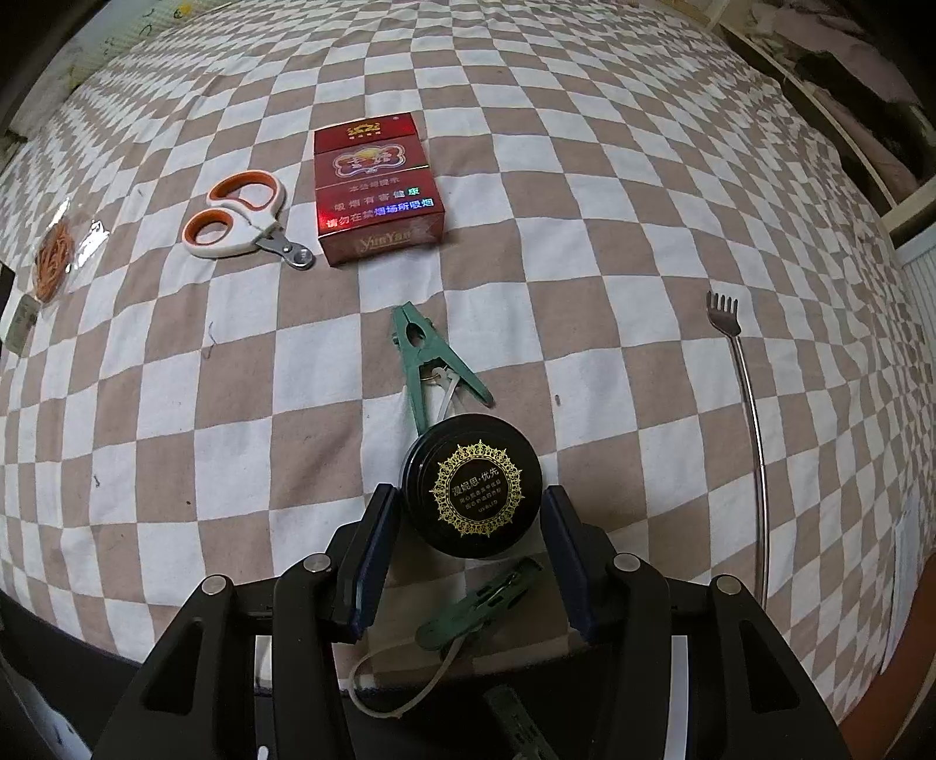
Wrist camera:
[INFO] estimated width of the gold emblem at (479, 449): 2.8 centimeters.
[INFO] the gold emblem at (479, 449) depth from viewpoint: 11.4 centimeters.
